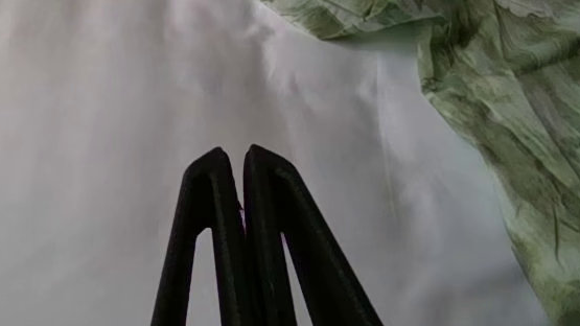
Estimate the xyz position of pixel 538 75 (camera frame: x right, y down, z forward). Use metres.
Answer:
(0.142, -0.050, 0.431)

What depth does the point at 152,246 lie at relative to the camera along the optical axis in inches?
13.62

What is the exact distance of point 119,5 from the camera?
1.604 feet

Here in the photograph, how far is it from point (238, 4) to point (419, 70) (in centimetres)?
14.2

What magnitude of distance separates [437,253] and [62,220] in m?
0.193

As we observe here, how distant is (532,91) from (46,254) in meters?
0.286

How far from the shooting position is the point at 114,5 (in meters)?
0.488

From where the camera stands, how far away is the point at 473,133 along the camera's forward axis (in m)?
0.385

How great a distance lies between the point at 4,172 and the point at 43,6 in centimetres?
16.6

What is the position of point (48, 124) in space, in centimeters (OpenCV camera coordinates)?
(-14.4, -2.3, 39.1)

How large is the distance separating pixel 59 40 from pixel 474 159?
0.900ft

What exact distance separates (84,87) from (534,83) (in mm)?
268

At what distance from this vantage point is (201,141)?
1.305 ft

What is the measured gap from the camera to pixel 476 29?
0.467m

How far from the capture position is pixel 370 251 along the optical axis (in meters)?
0.352

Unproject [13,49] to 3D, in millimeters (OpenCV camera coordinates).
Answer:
(-184, -76, 434)

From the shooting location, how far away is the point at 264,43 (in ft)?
1.552

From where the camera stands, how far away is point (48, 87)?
1.355 ft
